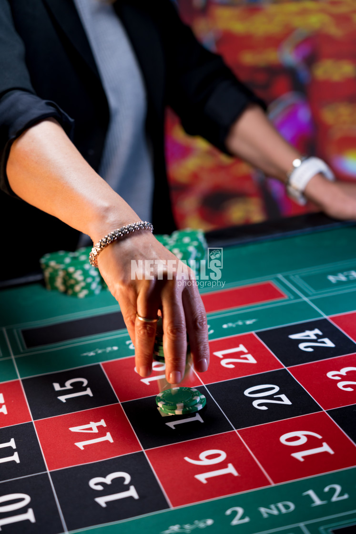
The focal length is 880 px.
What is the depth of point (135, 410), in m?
0.769
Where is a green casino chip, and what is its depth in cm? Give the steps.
Position in the image: (185, 409)
Endpoints: (163, 413), (206, 403)
Span in pixels = √((206 − 163)² + (413 − 403)²) = 44 px
Physical span ≈ 3.7 cm
Depth = focal length × physical span / span in pixels = 880 × 3.7 / 44 = 74.0 cm
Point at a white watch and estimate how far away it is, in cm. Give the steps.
Position in the image: (305, 176)
Endpoints: (288, 194), (321, 159)
Span in pixels = √((321 − 288)² + (194 − 159)²) = 48 px
Physical span ≈ 6.5 cm
Depth = focal length × physical span / span in pixels = 880 × 6.5 / 48 = 119.2 cm
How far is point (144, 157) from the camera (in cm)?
122.4
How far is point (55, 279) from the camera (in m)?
0.997
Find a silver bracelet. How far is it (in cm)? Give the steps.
Position in the image: (116, 236)
Endpoints: (89, 255), (146, 220)
Span in pixels = √((146 − 89)² + (255 − 220)²) = 67 px
Physical span ≈ 5.6 cm
Depth = focal length × physical span / span in pixels = 880 × 5.6 / 67 = 73.6 cm
